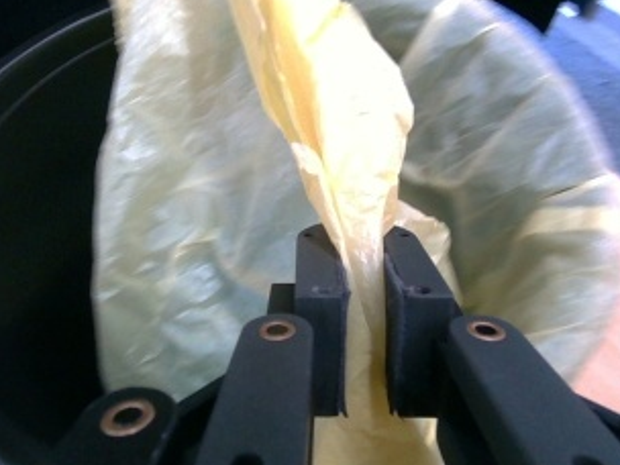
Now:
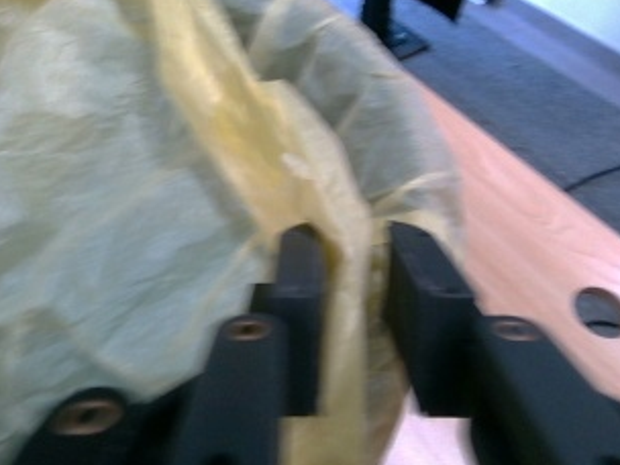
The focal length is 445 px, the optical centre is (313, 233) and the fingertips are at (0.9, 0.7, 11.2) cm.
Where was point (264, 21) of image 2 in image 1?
[431, 18]
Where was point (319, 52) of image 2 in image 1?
[486, 53]
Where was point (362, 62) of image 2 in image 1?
[525, 62]
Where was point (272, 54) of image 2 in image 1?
[436, 50]
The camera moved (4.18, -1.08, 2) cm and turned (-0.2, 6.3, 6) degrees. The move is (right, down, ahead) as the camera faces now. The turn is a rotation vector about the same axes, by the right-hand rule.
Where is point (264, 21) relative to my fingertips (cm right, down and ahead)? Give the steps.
Same point in image 1: (431, 18)
Lens distortion: small
Corrected for the turn = (431, 18) rotated by (0.2, -6.3, -6) degrees = (358, 12)
Shift in x = 358 - 264 = 94 px
Pixels from centre = 358 - 313 = 45 px
Depth = (focal length · move right - pixels from centre · move ahead) / shift = (445 · 4.18 - 45 · 2) / 94 = (1860.1 - 90) / 94 = 1770.1 / 94 = 18.8 cm
Right of the camera = (x - centre x) · depth / focal length = (264 - 313) · 18.8 / 445 = -2.1 cm
Down from the camera = (y - centre y) · depth / focal length = (21 - 233) · 18.8 / 445 = -9.0 cm
From the fingertips = (right, down, depth) - fingertips = (-2.1, -9.0, 18.8) - (0.9, 0.7, 11.2) = (-3.0, -9.7, 7.6) cm
Between the fingers? no
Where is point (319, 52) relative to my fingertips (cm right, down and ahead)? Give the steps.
Same point in image 1: (486, 53)
Lens distortion: small
Corrected for the turn = (486, 53) rotated by (0.2, -6.3, -6) degrees = (413, 43)
Shift in x = 413 - 319 = 94 px
Pixels from centre = 413 - 313 = 100 px
Depth = (focal length · move right - pixels from centre · move ahead) / shift = (445 · 4.18 - 100 · 2) / 94 = (1860.1 - 200) / 94 = 1660.1 / 94 = 17.7 cm
Right of the camera = (x - centre x) · depth / focal length = (319 - 313) · 17.7 / 445 = 0.2 cm
Down from the camera = (y - centre y) · depth / focal length = (52 - 233) · 17.7 / 445 = -7.2 cm
From the fingertips = (right, down, depth) - fingertips = (0.2, -7.2, 17.7) - (0.9, 0.7, 11.2) = (-0.7, -7.9, 6.5) cm
Between the fingers? no
